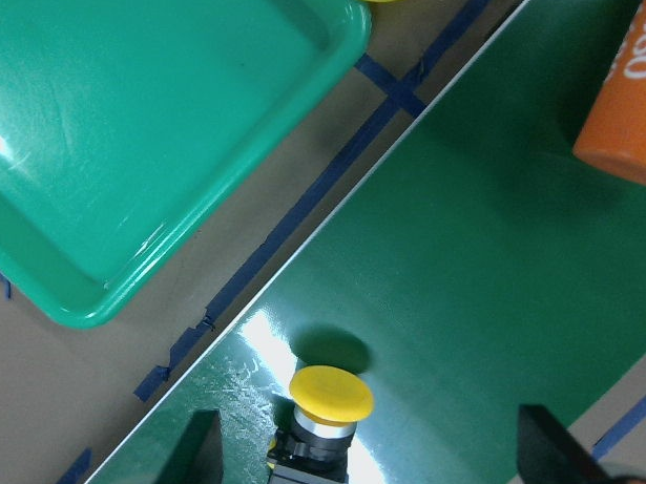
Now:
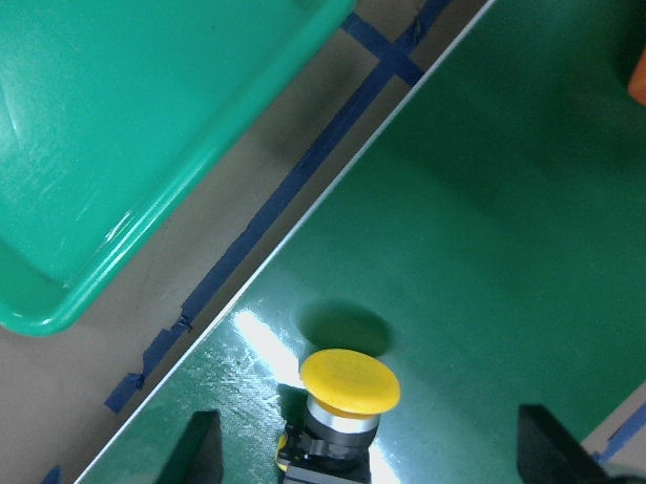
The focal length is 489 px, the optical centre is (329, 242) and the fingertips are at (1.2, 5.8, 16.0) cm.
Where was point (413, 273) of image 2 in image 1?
[392, 300]
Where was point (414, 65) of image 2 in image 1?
[418, 100]
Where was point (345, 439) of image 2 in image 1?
[324, 443]
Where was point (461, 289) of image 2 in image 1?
[433, 316]
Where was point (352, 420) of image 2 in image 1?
[331, 427]
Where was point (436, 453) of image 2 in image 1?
[408, 461]
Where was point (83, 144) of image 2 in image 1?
[127, 162]
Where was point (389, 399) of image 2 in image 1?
[363, 410]
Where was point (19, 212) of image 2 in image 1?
[69, 220]
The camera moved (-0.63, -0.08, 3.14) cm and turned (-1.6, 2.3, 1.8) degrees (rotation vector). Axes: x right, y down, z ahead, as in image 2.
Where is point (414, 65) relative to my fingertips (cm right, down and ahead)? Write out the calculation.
In image 1: (418, 100)
Lens distortion: small
Corrected for the turn = (418, 100) rotated by (1.6, -2.3, -1.8) degrees = (394, 84)
Parallax in x = 394 - 414 = -20 px
Pixels from centre = 394 - 329 = 65 px
Depth = (focal length · move right - pixels from centre · move ahead) / parallax = (489 · (-0.63) - 65 · 3.14) / (-20) = (-308.07 - 204.1) / (-20) = -512.17 / (-20) = 25.6 cm
Right of the camera = (x - centre x) · depth / focal length = (414 - 329) · 25.6 / 489 = 4.4 cm
Down from the camera = (y - centre y) · depth / focal length = (65 - 242) · 25.6 / 489 = -9.3 cm
Offset = (right, down, depth) - fingertips = (4.4, -9.3, 25.6) - (1.2, 5.8, 16.0) = (3.2, -15.1, 9.6) cm
Would closing now pinch that exact spot? no
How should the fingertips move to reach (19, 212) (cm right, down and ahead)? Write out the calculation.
In image 1: (69, 220)
Lens distortion: small
Corrected for the turn = (69, 220) rotated by (1.6, -2.3, -1.8) degrees = (42, 214)
Parallax in x = 42 - 19 = 23 px
Pixels from centre = 42 - 329 = -287 px
Depth = (focal length · move right - pixels from centre · move ahead) / parallax = (489 · (-0.63) - (-287) · 3.14) / 23 = (-308.07 - (-901.18)) / 23 = 593.11 / 23 = 25.8 cm
Right of the camera = (x - centre x) · depth / focal length = (19 - 329) · 25.8 / 489 = -16.4 cm
Down from the camera = (y - centre y) · depth / focal length = (212 - 242) · 25.8 / 489 = -1.6 cm
Offset = (right, down, depth) - fingertips = (-16.4, -1.6, 25.8) - (1.2, 5.8, 16.0) = (-17.6, -7.4, 9.8) cm
Would closing now pinch that exact spot? no
